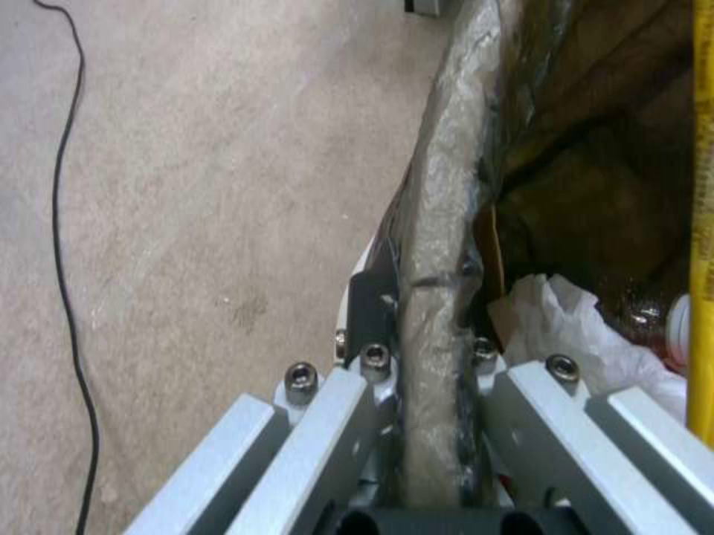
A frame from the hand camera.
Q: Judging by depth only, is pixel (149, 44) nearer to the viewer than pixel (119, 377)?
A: No.
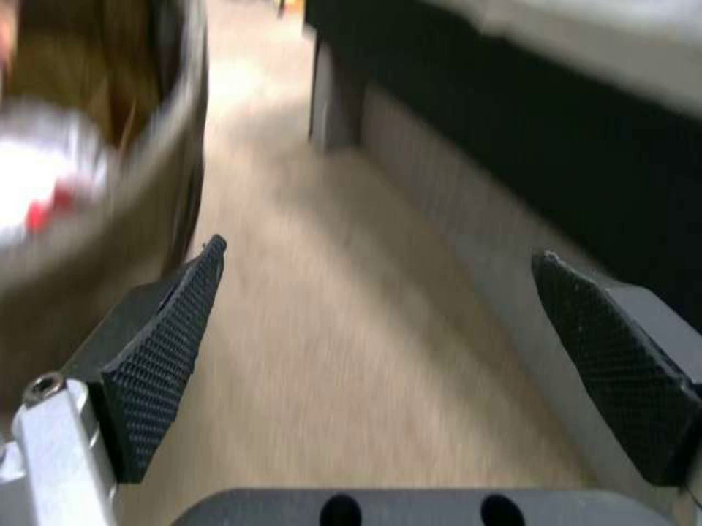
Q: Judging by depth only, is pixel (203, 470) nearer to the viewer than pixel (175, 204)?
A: No.
